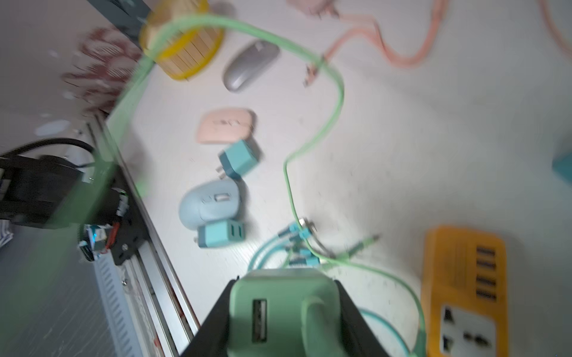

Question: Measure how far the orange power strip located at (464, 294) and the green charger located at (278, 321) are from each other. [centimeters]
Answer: 18.4 centimeters.

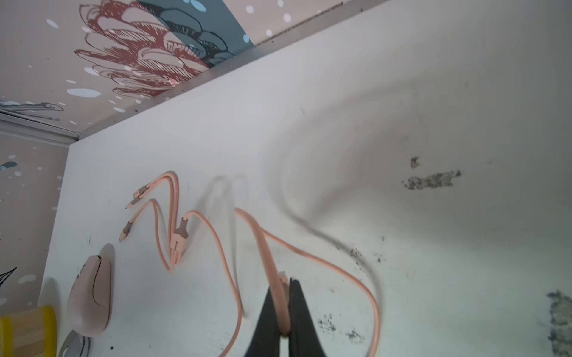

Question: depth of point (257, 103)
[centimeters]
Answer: 22.1 centimeters.

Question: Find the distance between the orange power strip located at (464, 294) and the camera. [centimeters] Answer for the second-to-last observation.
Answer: 16.5 centimeters.

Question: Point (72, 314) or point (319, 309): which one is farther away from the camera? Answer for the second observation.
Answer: Point (72, 314).

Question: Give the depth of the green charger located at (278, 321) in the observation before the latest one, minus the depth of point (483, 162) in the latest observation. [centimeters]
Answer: -5.4 centimeters.

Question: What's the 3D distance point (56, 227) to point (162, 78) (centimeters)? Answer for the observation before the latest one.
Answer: 33.6 centimeters.

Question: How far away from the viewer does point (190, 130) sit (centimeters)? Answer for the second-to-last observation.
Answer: 38.2 centimeters.

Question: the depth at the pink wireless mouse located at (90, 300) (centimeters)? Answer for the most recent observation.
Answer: 29.5 centimeters.

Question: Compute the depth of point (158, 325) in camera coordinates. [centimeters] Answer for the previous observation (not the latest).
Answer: 28.6 centimeters.

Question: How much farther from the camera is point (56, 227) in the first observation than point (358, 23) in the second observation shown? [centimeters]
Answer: 10.9 centimeters.

